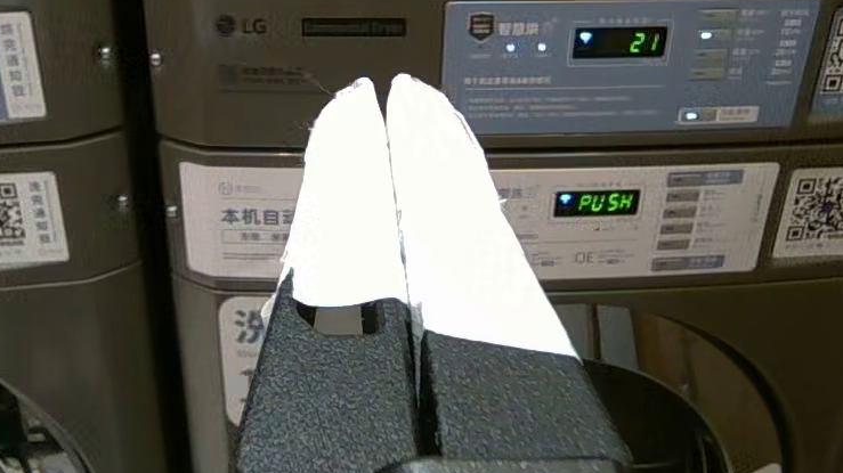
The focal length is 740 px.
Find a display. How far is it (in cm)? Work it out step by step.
Position in the image: (619, 43)
Opposite edges: (572, 43), (666, 41)
Span in pixels = sqrt((666 - 572)^2 + (43 - 41)^2) = 94 px
Physical span: about 7.0 cm
Depth = focal length * physical span / span in pixels = 740 * 7.0 / 94 = 55.1 cm
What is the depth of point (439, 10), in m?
0.528
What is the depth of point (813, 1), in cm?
53.9
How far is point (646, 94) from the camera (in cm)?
55.5
